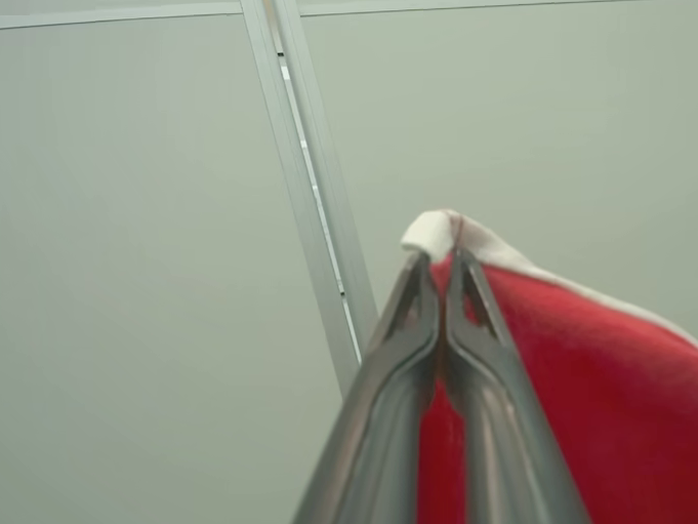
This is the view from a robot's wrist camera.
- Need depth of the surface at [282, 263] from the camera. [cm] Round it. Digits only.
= 68
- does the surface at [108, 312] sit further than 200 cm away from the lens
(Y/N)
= N
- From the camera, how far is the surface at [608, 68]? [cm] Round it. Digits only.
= 84
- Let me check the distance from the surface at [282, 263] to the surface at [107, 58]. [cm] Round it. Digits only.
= 34
